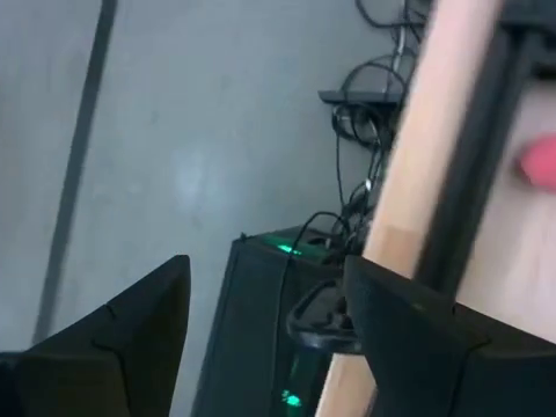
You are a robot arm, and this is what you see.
depth at the spot at pixel (48,203) (m): 1.50
camera-to-spot at pixel (119,102) distance (m): 1.39
measured depth of the spot at pixel (511,260) (m): 0.20
depth reading for the spot at pixel (71,228) (m): 1.44
